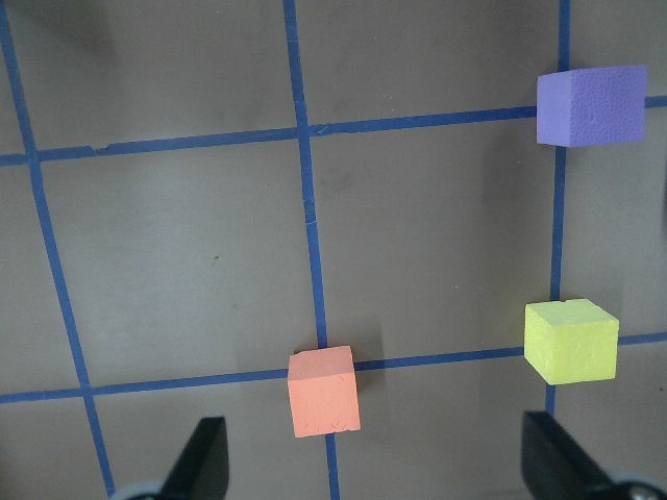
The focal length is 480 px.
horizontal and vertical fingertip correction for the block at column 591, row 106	190mm right; 151mm up
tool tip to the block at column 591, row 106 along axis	235mm
